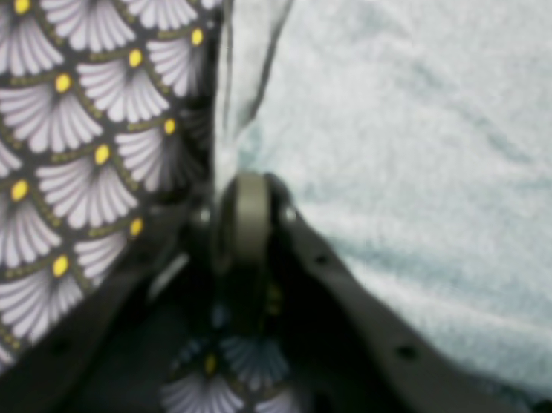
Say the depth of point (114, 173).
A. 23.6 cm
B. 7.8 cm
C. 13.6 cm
C

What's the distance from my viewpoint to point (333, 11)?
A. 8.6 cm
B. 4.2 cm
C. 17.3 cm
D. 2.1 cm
C

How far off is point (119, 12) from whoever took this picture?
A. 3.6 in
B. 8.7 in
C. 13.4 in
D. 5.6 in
D

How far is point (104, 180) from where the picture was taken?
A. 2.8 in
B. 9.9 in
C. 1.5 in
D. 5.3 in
D

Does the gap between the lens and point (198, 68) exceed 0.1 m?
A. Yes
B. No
A

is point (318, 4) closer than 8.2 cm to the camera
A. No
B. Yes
A

